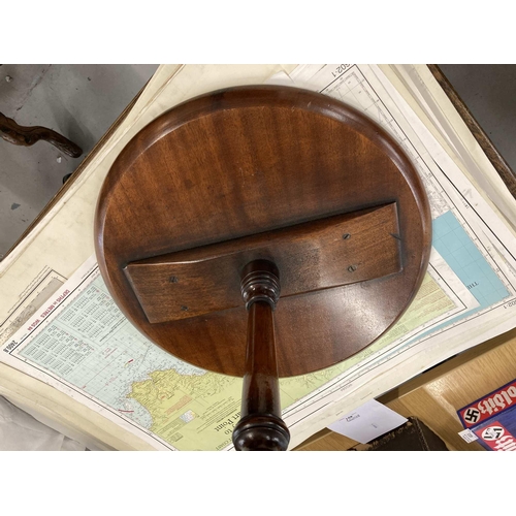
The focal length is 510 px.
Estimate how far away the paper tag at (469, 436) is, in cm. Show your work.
Opposite edges: (462, 430), (473, 441)
Physical span ~ 2.6 cm
Span in the image = sqrt((473 - 462)**2 + (441 - 430)**2) = 16 px
Depth = focal length * physical span / span in the image = 510 * 2.6 / 16 = 82.9 cm
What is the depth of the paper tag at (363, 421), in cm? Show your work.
Opposite edges: (328, 428), (407, 420)
Physical span ~ 14.2 cm
Span in the image = sqrt((407 - 328)**2 + (428 - 420)**2) = 79 px
Depth = focal length * physical span / span in the image = 510 * 14.2 / 79 = 91.7 cm
